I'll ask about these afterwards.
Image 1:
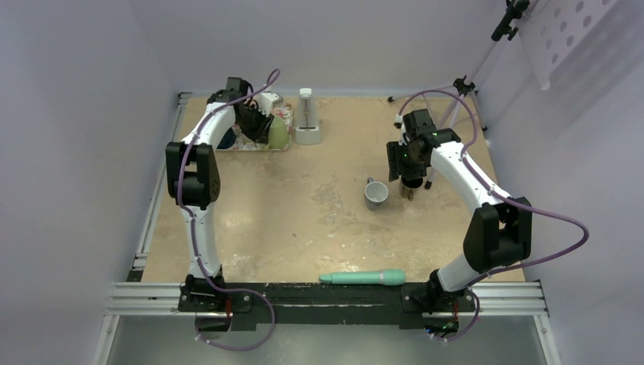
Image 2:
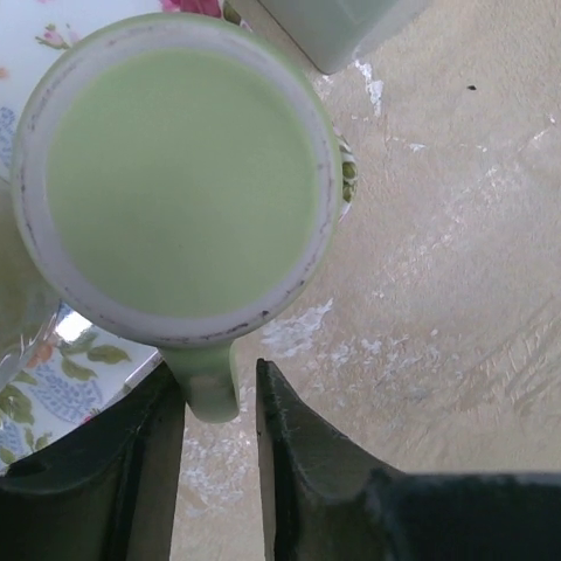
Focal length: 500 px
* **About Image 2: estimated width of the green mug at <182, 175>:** 56 mm.
